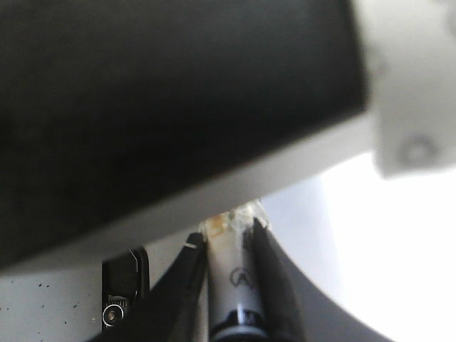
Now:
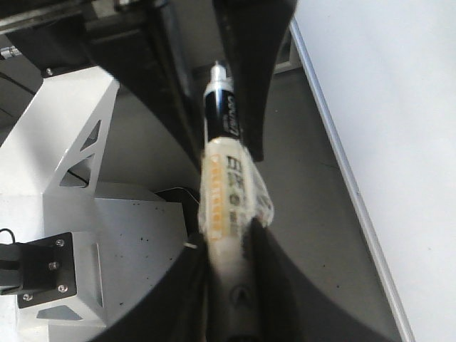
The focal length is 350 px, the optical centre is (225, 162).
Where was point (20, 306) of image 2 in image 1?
out of view
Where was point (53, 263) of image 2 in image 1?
out of view
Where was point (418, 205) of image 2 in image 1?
hidden
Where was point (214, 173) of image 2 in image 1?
moved
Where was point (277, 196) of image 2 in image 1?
hidden
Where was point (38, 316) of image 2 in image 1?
out of view
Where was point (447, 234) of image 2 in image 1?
out of view
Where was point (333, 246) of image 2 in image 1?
hidden
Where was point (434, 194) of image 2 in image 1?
hidden
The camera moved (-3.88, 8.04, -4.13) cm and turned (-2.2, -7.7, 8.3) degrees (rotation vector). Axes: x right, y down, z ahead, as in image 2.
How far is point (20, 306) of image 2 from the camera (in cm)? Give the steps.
In image 1: out of view, so can't triangulate
Depth by eye ≈ 38.4 cm
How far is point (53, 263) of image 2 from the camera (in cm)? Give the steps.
In image 1: out of view, so can't triangulate
Depth by eye ≈ 39.4 cm
